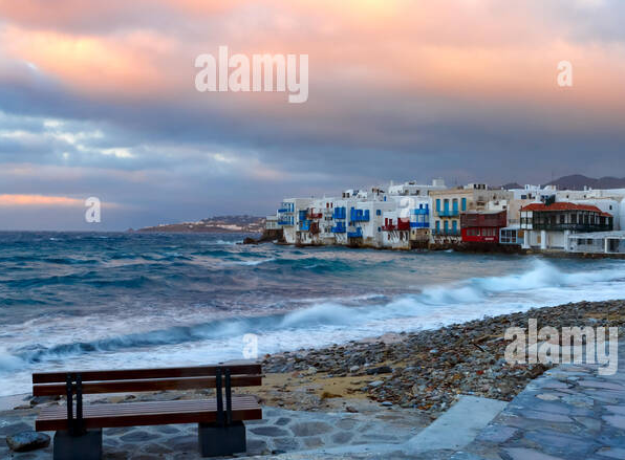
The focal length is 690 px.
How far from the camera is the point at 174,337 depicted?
19.9 metres

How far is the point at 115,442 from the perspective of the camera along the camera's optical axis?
772cm

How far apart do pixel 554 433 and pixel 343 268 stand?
50.0 metres

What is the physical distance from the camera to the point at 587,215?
81726 millimetres

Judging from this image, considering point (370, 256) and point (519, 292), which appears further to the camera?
point (370, 256)

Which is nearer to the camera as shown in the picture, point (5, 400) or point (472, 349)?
point (5, 400)

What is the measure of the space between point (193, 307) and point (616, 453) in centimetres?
2335

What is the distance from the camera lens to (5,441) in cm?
801

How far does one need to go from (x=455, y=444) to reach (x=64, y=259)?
175 feet

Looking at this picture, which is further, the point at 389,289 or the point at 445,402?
the point at 389,289

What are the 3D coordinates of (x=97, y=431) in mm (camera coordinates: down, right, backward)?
(1871, -2059, -6752)

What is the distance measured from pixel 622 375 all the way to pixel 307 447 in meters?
3.24

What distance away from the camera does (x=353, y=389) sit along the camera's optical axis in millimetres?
11421

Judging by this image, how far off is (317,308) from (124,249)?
2221 inches

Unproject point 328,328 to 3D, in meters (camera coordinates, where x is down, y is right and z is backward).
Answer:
(3.00, 0.42, -22.76)

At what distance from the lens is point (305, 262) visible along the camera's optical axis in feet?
203

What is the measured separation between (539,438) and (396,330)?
1657cm

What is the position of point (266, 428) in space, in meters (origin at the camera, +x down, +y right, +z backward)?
(2.22, -0.56, -8.34)

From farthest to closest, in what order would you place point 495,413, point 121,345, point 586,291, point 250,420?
point 586,291
point 121,345
point 250,420
point 495,413

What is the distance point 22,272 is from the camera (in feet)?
133

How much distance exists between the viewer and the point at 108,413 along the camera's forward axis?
22.0 feet

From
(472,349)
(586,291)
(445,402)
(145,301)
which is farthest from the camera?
(586,291)

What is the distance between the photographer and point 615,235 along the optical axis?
234 feet
